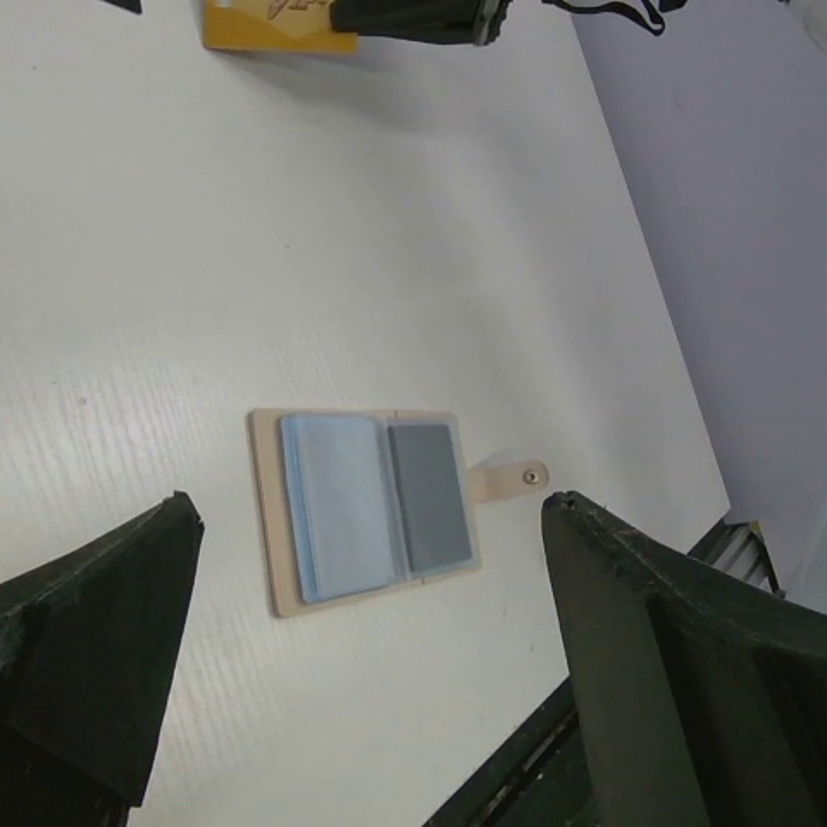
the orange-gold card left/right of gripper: Left
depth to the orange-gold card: 15.0 in
